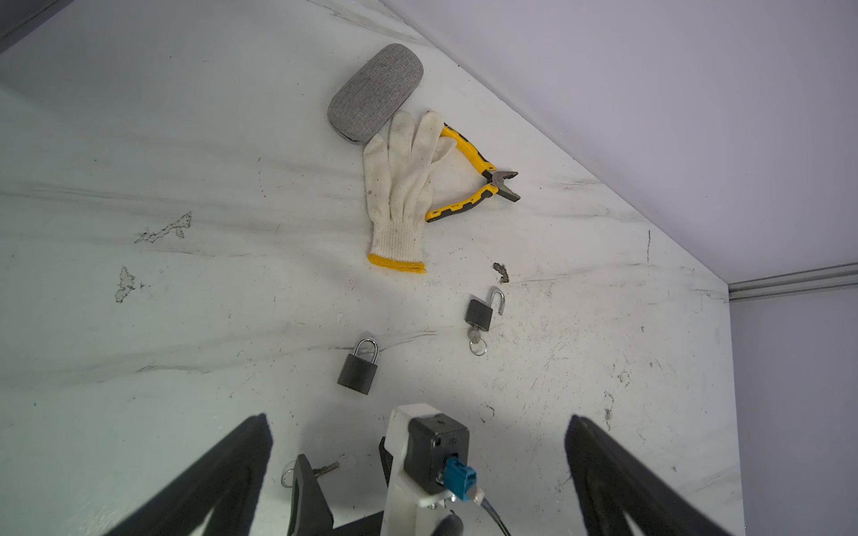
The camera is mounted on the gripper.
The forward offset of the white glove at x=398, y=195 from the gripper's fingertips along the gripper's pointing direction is 11.7 inches.
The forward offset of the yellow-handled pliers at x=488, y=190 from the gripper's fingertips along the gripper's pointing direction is 14.1 inches.
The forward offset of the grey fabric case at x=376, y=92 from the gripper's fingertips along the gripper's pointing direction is 13.6 inches.
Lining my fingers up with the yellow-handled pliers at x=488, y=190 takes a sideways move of 3.9 inches to the right.
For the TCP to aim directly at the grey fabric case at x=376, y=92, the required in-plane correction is 1.9 inches to the left and 3.8 inches up.
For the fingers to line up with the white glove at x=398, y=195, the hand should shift 0.9 inches to the left.
